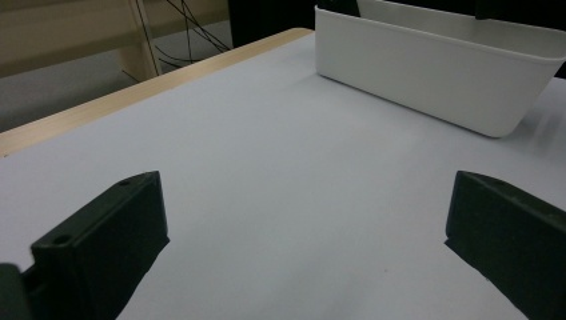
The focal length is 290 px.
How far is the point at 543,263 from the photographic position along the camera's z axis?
0.07m

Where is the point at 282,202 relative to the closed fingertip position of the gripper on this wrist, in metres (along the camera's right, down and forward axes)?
(-0.010, 0.029, 0.142)

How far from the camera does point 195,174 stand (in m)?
0.28

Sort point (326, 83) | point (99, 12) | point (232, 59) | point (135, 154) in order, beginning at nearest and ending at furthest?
point (135, 154)
point (326, 83)
point (232, 59)
point (99, 12)

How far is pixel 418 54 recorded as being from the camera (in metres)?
0.32

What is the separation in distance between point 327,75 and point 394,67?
0.10 metres

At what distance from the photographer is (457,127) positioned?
34.6cm

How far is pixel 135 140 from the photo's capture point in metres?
0.32

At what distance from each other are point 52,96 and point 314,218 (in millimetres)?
2095

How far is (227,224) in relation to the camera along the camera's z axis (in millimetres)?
237

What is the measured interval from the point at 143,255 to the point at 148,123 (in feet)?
1.01

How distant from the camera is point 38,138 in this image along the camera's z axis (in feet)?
1.15

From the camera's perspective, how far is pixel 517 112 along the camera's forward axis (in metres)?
0.29

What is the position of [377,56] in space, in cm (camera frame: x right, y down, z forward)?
(11.7, -12.9, 35.9)

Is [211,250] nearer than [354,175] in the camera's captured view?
Yes

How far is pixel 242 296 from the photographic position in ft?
0.63

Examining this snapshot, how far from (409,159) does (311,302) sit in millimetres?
184

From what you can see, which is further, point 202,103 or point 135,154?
point 202,103

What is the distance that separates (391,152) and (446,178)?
5.8 centimetres

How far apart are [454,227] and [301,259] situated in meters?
0.14

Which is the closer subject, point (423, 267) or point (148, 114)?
point (423, 267)

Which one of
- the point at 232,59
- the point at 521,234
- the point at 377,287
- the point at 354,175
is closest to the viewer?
the point at 521,234

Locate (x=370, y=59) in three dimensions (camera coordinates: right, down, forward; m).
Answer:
(0.111, -0.128, 0.367)

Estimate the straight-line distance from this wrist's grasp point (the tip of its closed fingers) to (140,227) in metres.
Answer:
0.06

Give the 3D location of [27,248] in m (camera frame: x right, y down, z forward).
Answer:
(-0.190, 0.066, 0.214)

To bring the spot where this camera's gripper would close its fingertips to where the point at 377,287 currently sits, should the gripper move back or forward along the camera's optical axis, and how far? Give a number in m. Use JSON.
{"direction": "forward", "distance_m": 0.085}

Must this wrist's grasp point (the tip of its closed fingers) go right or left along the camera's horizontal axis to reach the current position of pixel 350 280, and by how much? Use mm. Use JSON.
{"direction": "right", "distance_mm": 38}
